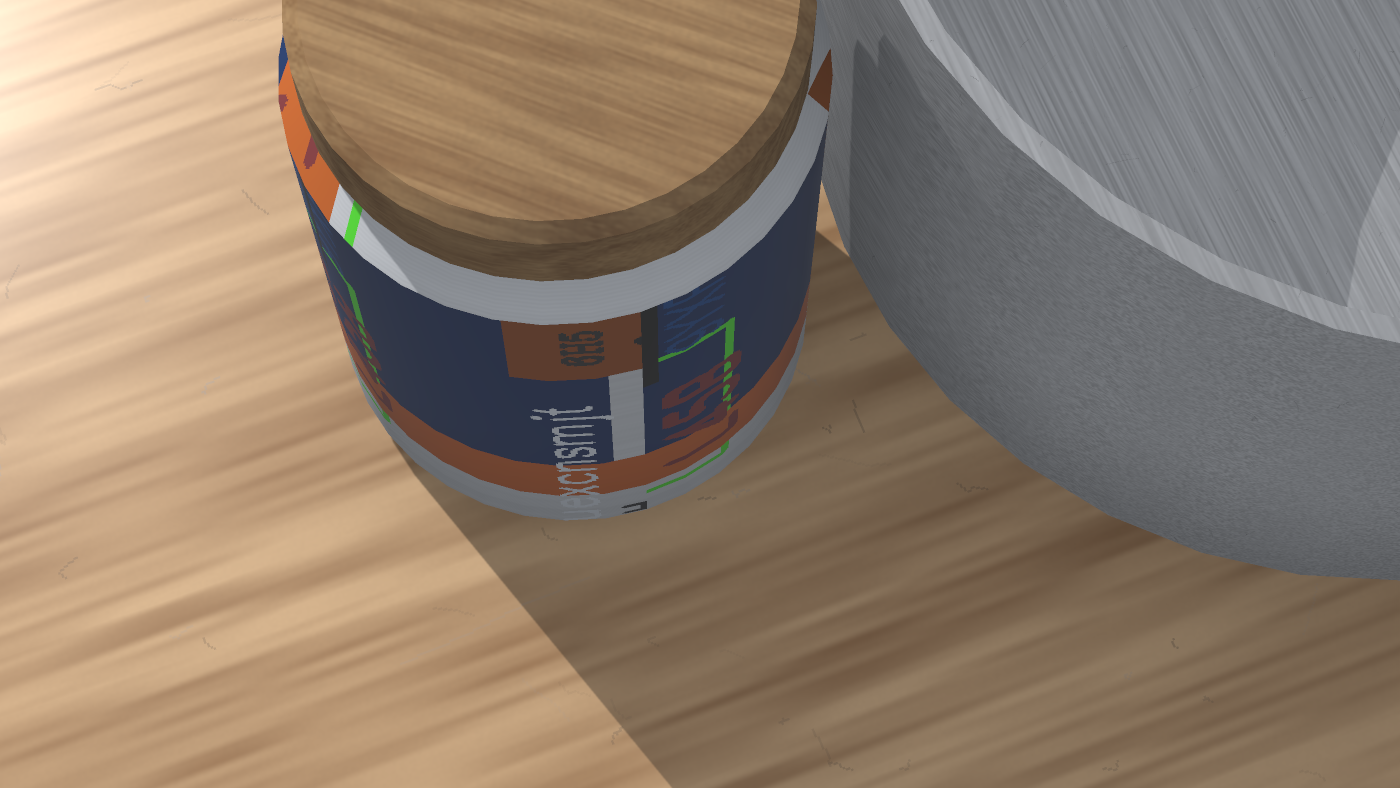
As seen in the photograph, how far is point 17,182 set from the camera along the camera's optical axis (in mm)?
446

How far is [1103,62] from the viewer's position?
1.474 feet

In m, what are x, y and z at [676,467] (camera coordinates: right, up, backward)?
(-0.003, -0.010, -0.410)

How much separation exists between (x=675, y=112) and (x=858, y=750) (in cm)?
11.7

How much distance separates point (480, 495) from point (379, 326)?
0.168ft

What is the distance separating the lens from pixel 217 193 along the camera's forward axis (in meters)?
0.445

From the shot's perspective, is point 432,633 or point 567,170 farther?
point 432,633

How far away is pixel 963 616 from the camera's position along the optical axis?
1.389 feet

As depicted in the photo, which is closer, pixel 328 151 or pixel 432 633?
pixel 328 151

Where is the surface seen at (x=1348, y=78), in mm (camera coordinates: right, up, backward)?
(98, 48, -449)

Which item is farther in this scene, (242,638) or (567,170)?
(242,638)

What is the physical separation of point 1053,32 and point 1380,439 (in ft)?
0.355

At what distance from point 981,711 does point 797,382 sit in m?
0.056

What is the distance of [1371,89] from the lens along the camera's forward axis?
0.448 metres

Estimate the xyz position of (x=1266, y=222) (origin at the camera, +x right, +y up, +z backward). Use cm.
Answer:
(8.4, 2.6, -44.0)

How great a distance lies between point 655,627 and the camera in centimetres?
42.3

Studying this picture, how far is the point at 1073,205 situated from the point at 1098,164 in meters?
0.100

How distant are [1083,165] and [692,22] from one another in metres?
0.118

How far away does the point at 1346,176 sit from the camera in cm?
44.3

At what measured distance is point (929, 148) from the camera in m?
0.371

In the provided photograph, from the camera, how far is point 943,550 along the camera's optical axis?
0.427 meters
